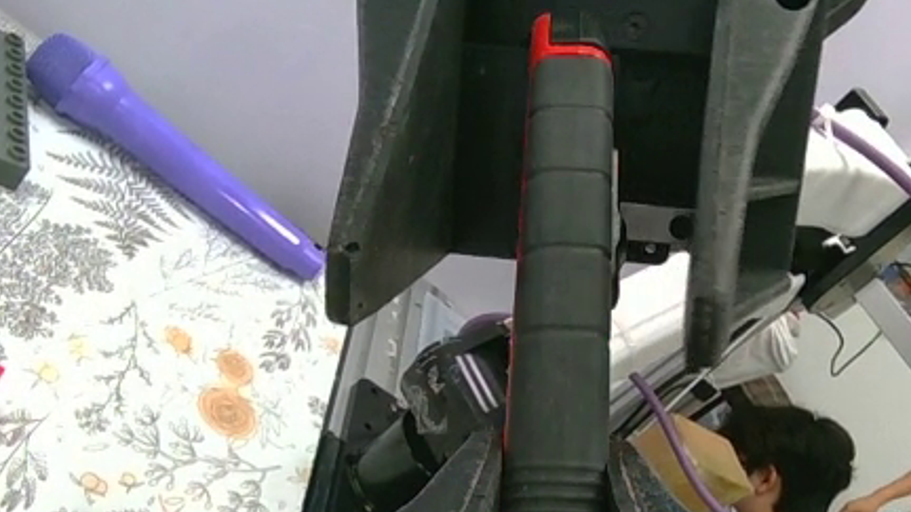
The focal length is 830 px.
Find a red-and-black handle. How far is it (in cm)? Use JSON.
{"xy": [561, 262], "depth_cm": 13.8}
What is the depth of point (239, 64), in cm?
65.8
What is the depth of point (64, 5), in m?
0.62
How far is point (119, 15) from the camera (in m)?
0.63
